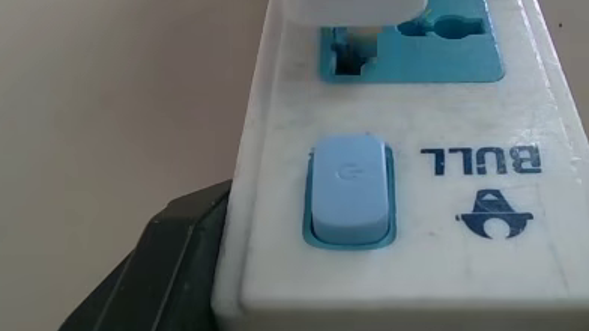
If y grows downward from the top of the photo, does the blue switch at 346,187 have a smaller y than the blue socket at 415,41? Return JSON. -> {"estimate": "no"}
Tearing strips off a print of this image starting at its bottom, which of the blue switch at 346,187 or the blue socket at 415,41 is torn away first? Return JSON. -> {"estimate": "the blue switch"}
